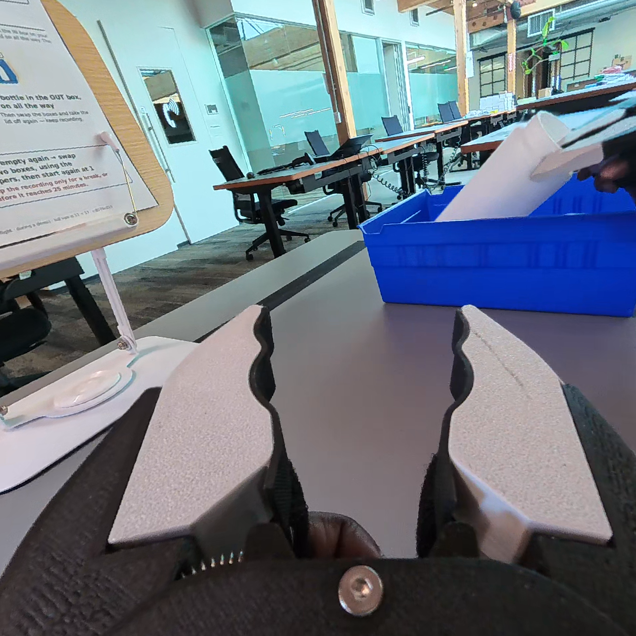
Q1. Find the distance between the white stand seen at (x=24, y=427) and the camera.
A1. The camera is 39.8 centimeters from the white stand seen at (x=24, y=427).

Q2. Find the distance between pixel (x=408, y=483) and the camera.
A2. The camera is 22.1 centimeters from pixel (x=408, y=483).

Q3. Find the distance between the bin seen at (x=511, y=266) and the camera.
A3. The camera is 35.1 centimeters from the bin seen at (x=511, y=266).

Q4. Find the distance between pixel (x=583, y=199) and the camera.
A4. The camera is 44.6 centimeters from pixel (x=583, y=199).

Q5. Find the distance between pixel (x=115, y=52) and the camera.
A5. The camera is 448.3 centimeters from pixel (x=115, y=52).

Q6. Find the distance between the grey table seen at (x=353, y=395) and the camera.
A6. The camera is 31.5 centimeters from the grey table seen at (x=353, y=395).

